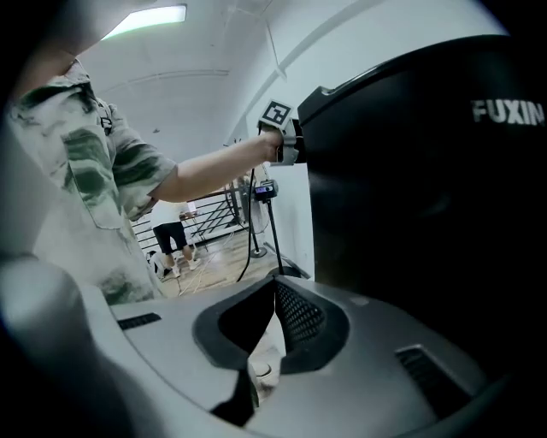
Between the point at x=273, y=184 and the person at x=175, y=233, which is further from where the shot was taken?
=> the person at x=175, y=233
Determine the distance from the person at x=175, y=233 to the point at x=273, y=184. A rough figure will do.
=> roughly 1.8 m
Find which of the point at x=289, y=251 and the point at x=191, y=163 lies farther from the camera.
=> the point at x=289, y=251
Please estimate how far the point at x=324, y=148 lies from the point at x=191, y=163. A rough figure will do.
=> roughly 0.3 m
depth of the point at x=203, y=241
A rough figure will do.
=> roughly 2.7 m
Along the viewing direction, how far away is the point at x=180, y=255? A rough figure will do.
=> roughly 2.0 m
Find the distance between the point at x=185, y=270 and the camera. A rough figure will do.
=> roughly 1.8 m
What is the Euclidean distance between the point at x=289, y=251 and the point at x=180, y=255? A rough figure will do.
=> roughly 2.0 m
